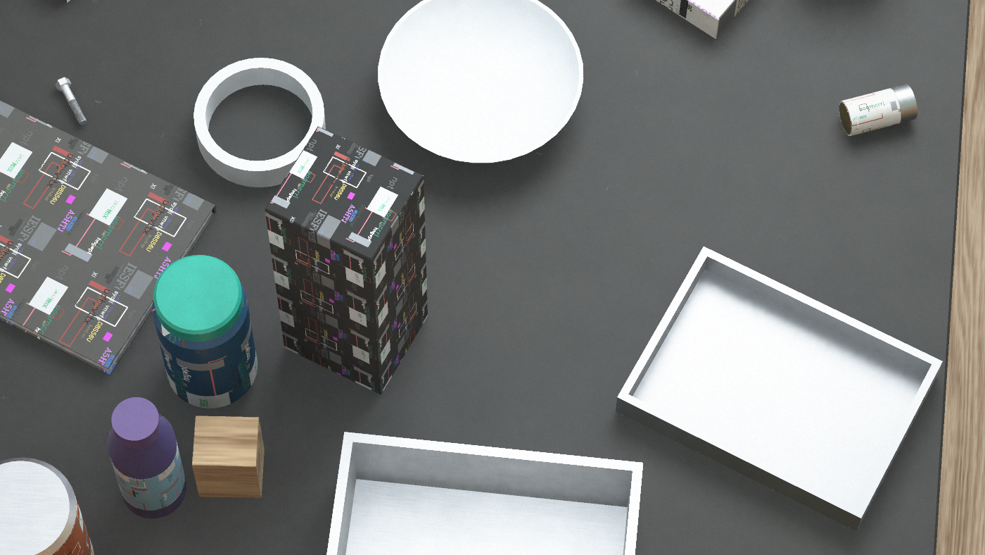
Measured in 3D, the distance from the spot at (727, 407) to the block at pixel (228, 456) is 0.34 m.
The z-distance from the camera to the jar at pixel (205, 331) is 1.77 m.
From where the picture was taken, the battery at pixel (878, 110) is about 1.96 m away.
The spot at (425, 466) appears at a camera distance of 1.82 m.
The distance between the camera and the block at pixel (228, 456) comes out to 1.81 m.
